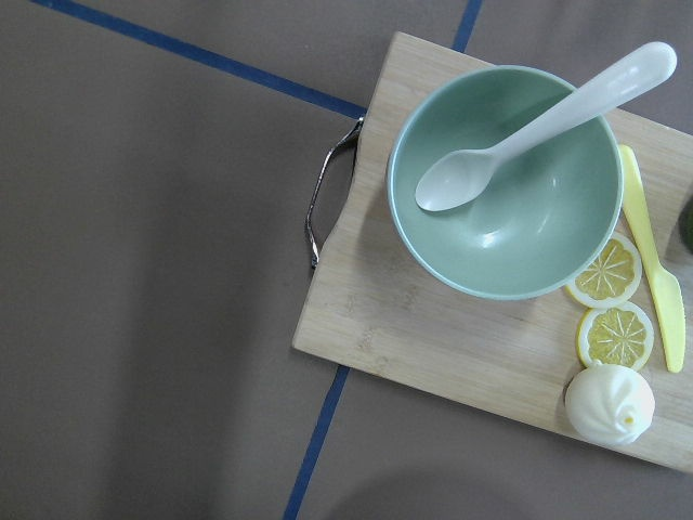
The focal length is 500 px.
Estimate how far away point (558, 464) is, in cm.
38.5
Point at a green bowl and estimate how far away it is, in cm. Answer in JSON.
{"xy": [515, 243], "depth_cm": 33.7}
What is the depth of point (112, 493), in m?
0.373
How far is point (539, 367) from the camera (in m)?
0.373
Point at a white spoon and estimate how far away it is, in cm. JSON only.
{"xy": [460, 176], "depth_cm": 32.6}
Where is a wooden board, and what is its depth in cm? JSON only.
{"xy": [379, 316], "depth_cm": 36.5}
